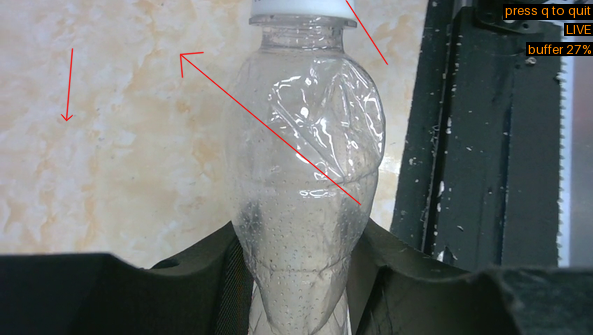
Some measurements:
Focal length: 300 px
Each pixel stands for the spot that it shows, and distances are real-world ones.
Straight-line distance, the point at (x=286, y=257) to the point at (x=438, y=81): 29.1 centimeters.
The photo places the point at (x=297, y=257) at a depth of 9.3 centimeters.
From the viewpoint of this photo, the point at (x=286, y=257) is 9.3 centimeters away.
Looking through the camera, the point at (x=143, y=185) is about 25.4 centimeters away.
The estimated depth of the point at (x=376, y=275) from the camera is 8.5 centimeters.
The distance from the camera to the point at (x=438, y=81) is 31.4 centimeters.
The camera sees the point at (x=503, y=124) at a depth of 30.0 centimeters.
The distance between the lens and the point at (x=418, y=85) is 31.1 centimeters.
